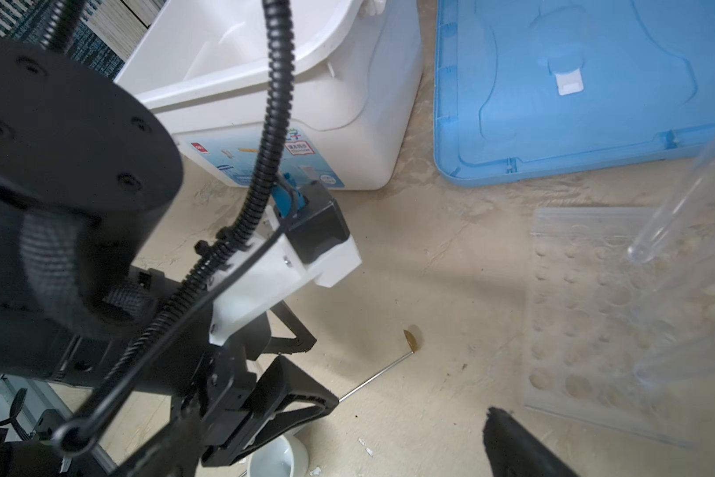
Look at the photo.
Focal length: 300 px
With pixel x increasing to the right, is the image centre's x minus the blue lid seen at (654, 67)'s x-coordinate positive or negative? Answer: Negative.
If the blue-printed label seen at (225, 147) swapped spots with whatever lies at the centre of the frame, would the centre item head left or right? Answer: Left.
Which way, right or left, should you tell someone standing behind the camera and facing the same way to turn so the blue lid seen at (654, 67) is straight ahead? Answer: Right.
Suppose the blue-printed label seen at (225, 147) is rotated so it points at the thin metal rod seen at (410, 353). Does it then point right or left in the camera's view? Answer: Right.
To tap the thin metal rod seen at (410, 353) on the edge nearest to the gripper, which edge should the gripper aim for, right or left as seen by the camera? Answer: Left.
